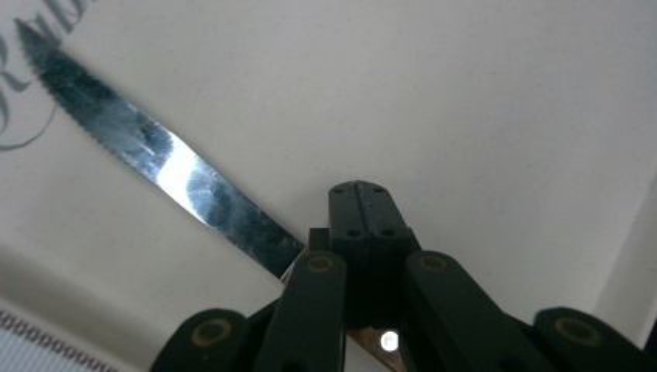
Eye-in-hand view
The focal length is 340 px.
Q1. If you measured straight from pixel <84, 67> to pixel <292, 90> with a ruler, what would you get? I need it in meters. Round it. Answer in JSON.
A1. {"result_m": 0.07}

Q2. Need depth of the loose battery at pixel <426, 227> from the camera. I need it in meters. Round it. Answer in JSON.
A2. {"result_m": null}

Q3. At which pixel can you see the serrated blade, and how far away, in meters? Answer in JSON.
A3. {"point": [155, 148], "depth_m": 0.11}

